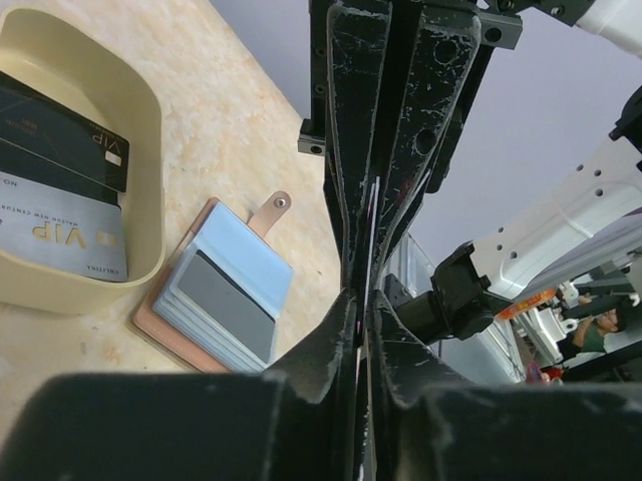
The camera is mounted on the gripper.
If the photo were rotated a quarter turn counterclockwise, would the tan tray at 36,47 end up nearer the bottom or top? Return JSON.
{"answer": "bottom"}
Suppose the black card at 18,115 stays put and the gripper edges left from the camera's view. Does the gap between them shrink? Return JSON.
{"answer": "yes"}
